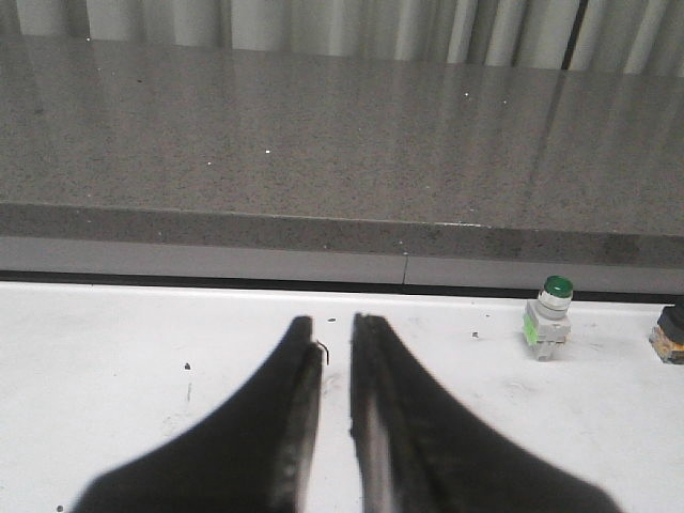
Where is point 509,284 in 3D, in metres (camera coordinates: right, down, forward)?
(0.176, 0.052, 0.557)

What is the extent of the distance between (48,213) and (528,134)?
589 mm

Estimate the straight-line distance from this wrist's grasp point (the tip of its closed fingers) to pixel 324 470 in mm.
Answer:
307

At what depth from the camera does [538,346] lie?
0.485 metres

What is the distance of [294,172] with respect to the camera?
1.899 ft

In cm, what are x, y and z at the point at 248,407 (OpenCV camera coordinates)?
(-1.4, 2.6, 8.1)

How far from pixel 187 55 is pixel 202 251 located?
21.24 inches

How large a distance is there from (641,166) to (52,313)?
0.682 metres

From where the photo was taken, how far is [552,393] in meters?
0.462

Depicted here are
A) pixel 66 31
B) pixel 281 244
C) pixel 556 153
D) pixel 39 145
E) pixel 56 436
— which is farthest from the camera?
pixel 66 31

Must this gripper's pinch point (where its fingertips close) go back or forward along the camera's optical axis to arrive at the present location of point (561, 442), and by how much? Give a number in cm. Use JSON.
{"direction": "forward", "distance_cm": 30.4}

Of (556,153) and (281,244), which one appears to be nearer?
(281,244)

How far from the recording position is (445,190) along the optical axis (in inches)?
22.35

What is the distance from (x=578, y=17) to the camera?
0.997 metres

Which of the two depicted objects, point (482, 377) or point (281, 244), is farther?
point (281, 244)

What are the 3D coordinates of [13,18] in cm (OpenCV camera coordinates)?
(-59.6, -39.2, 96.2)

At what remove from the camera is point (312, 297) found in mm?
548

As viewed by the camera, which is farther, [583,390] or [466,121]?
[466,121]

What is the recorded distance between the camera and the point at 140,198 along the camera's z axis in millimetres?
510

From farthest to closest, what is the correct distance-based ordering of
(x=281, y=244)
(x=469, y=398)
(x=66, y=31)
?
1. (x=66, y=31)
2. (x=281, y=244)
3. (x=469, y=398)

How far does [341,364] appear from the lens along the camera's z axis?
18.65 inches

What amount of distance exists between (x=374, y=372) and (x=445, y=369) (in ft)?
1.314

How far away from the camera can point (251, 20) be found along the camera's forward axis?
0.964m

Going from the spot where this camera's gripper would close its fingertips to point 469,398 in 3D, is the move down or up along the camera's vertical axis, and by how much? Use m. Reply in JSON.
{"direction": "down", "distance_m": 0.106}

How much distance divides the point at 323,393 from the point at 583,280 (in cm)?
30.1

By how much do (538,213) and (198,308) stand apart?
1.165ft

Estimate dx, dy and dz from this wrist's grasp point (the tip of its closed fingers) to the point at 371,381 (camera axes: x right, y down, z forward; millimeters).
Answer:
(6, -5, -15)
